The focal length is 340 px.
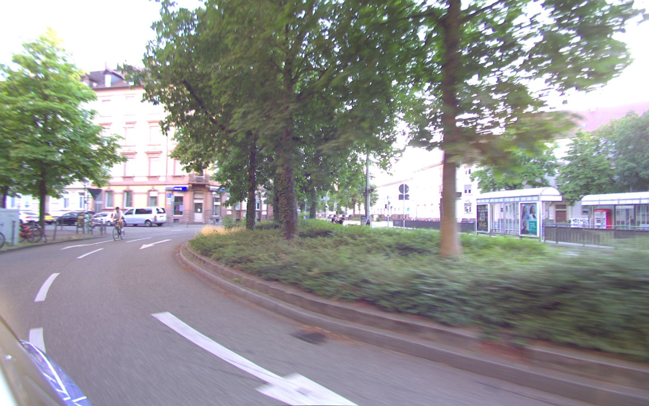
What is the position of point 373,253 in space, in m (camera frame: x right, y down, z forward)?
(1.31, 1.22, 8.13)

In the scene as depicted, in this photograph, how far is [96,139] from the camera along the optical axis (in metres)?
18.2

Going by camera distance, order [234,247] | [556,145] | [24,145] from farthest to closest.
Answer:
1. [24,145]
2. [234,247]
3. [556,145]

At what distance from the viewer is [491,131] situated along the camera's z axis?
209 inches

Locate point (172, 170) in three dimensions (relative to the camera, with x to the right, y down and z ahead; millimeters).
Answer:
(-16861, -3528, 38713)

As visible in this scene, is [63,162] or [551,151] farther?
[63,162]

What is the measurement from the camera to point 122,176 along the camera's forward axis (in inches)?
1584

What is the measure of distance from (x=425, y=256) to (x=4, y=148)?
21009 millimetres

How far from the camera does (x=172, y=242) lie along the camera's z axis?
58.1ft

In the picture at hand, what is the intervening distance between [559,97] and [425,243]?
4395 mm

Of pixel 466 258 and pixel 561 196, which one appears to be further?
pixel 561 196

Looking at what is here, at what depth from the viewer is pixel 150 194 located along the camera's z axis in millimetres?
39530

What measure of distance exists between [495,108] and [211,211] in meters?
37.3

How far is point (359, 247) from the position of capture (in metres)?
8.67

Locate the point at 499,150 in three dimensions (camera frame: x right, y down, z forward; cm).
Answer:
(316, -88, 592)

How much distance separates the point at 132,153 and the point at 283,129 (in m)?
39.5

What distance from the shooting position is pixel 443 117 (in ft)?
17.3

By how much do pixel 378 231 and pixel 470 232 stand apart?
1555 cm

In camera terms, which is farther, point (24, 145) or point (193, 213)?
point (193, 213)

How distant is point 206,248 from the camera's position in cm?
970

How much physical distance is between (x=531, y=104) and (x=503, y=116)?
0.39 m

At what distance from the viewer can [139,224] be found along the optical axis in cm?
3408

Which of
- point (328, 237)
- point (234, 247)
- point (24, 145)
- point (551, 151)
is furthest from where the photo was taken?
point (24, 145)
